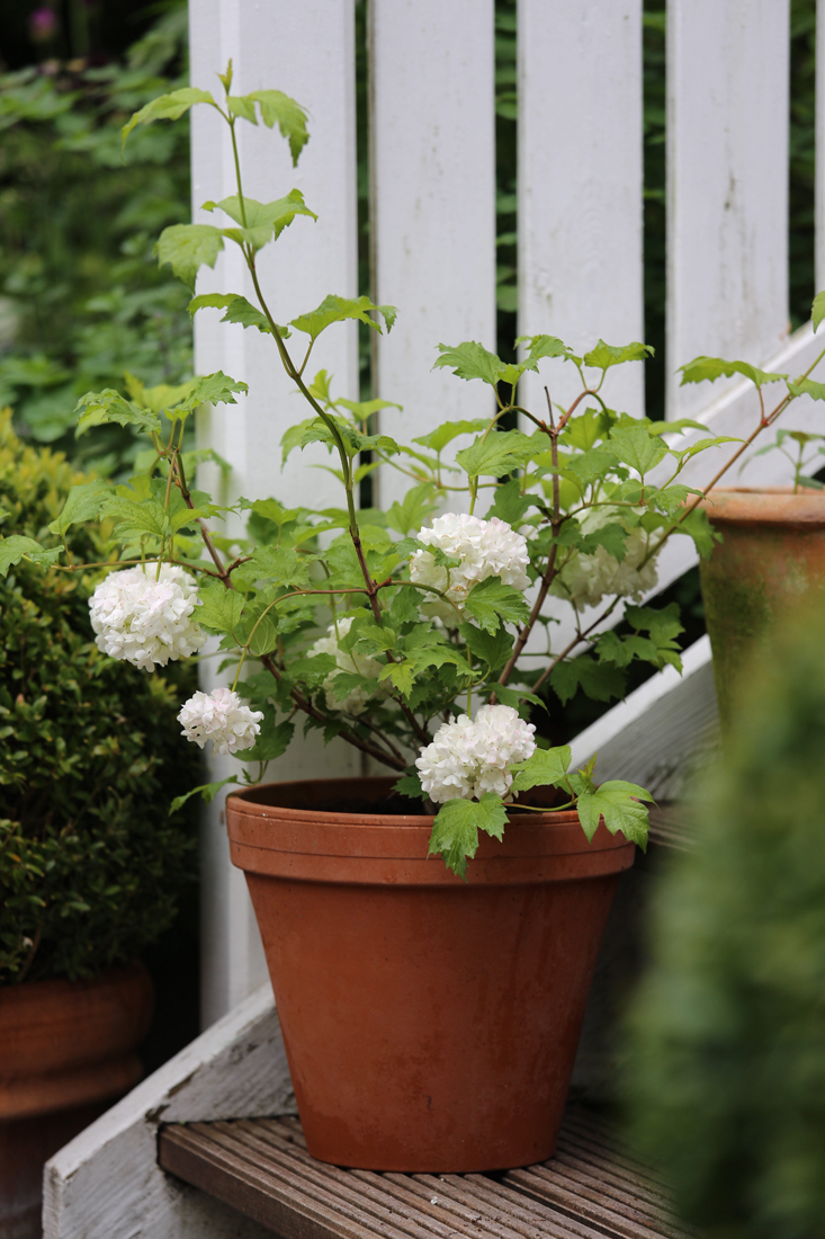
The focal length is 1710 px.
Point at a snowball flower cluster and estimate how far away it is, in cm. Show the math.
Position in the image: (475, 755)
Edge pixels: (421, 785), (530, 722)
Apparent span = sqrt((530 - 421)**2 + (785 - 722)**2) = 126 px
True span ~ 8.2 cm
Distance = focal length * true span / apparent span = 1710 * 8.2 / 126 = 111.3 cm
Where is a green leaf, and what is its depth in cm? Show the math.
Position in the image: (260, 217)
Edge pixels: (205, 210), (312, 211)
Apparent span = sqrt((312 - 205)**2 + (211 - 210)**2) = 107 px
True span ~ 6.6 cm
Distance = focal length * true span / apparent span = 1710 * 6.6 / 107 = 105.5 cm
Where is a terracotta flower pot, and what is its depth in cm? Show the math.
Position in the image: (423, 971)
Edge pixels: (308, 782), (536, 1157)
Apparent span = sqrt((536 - 308)**2 + (1157 - 782)**2) = 439 px
True span ~ 30.3 cm
Distance = focal length * true span / apparent span = 1710 * 30.3 / 439 = 118.0 cm
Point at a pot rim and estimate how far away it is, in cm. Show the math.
Position in the image: (405, 845)
Edge pixels: (226, 830), (631, 859)
Apparent span = sqrt((631 - 226)**2 + (859 - 830)**2) = 406 px
True span ~ 27.6 cm
Distance = focal length * true span / apparent span = 1710 * 27.6 / 406 = 116.2 cm
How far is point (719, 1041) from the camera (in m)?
0.726
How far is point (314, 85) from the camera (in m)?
1.392
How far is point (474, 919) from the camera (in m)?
1.163
